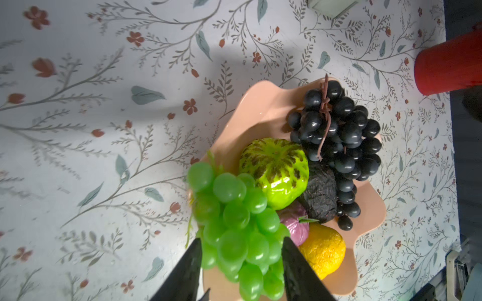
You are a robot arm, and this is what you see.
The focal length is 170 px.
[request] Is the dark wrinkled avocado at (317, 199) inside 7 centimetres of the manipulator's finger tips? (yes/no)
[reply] no
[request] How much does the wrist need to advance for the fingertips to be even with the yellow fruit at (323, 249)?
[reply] It's 5.8 centimetres.
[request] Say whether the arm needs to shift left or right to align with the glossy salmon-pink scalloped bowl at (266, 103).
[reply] Right!
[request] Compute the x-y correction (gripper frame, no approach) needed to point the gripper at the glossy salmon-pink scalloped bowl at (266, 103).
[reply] Move 2.8 centimetres to the right and 4.8 centimetres up.
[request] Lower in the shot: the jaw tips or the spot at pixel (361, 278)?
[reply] In the shot, the spot at pixel (361, 278) appears lower than the jaw tips.
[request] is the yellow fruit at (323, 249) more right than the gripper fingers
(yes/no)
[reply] yes
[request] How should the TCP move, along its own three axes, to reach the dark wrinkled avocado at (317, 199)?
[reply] The fingertips will meet the dark wrinkled avocado at (317, 199) after a gripper-frame move of 8.8 centimetres to the right, 4.6 centimetres down and 8.7 centimetres forward.
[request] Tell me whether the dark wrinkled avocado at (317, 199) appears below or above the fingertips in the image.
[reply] In the image, the dark wrinkled avocado at (317, 199) is above the fingertips.
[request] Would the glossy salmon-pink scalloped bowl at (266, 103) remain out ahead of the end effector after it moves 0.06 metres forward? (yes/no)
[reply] yes
